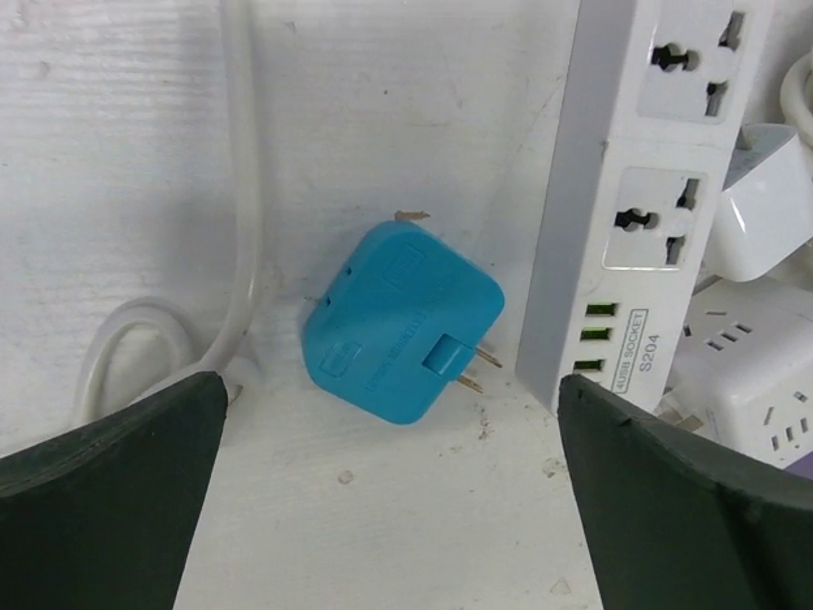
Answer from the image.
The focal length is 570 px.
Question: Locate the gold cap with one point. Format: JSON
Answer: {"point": null}

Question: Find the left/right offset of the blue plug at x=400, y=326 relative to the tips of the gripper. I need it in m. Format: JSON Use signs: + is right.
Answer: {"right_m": 0.002}

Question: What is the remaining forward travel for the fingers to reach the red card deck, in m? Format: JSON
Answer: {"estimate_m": null}

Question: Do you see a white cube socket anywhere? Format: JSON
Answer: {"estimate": true}

